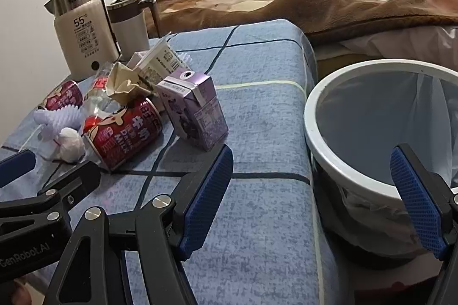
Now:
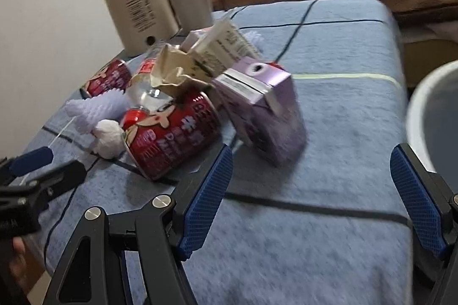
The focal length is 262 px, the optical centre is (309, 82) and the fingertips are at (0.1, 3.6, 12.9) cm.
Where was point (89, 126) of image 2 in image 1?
[54, 132]
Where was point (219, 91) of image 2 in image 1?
[160, 93]
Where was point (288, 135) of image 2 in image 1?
[212, 123]
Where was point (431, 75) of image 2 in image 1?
[327, 77]
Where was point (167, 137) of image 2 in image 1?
[122, 133]
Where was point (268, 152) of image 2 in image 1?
[198, 139]
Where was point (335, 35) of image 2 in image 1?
[252, 53]
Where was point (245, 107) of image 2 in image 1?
[179, 101]
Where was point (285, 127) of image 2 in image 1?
[209, 117]
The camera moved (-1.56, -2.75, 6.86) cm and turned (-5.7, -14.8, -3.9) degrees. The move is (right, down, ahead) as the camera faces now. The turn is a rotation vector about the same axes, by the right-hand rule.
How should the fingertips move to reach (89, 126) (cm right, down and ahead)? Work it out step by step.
Same point in image 1: (54, 132)
Lens distortion: too large to triangulate
Depth by eye ≈ 19.3 cm
Right of the camera ≈ -22.6 cm
Down from the camera ≈ 4.5 cm
From the fingertips = (right, down, depth) - fingertips = (-22.6, 4.5, 19.3) - (0.1, 3.6, 12.9) = (-22.7, 0.9, 6.4) cm
Between the fingers? no
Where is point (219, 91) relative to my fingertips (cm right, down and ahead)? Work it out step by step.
Same point in image 1: (160, 93)
Lens distortion: large, but it has little effect on this depth
Corrected for the turn = (160, 93) rotated by (5.7, 14.8, 3.9) degrees = (240, 60)
Disparity in y = 60 - 91 = -31 px
Pixels from centre = 60 - 82 = -22 px
Depth = (focal length * move down - pixels from centre * move ahead) / disparity = (262 * (-2.75) - (-22) * 6.86) / (-31) = (-720.5 - (-150.92)) / (-31) = -569.58 / (-31) = 18.4 cm
Right of the camera ≈ -6.6 cm
Down from the camera ≈ 0.7 cm
From the fingertips = (right, down, depth) - fingertips = (-6.6, 0.7, 18.4) - (0.1, 3.6, 12.9) = (-6.7, -2.9, 5.5) cm
Between the fingers? no
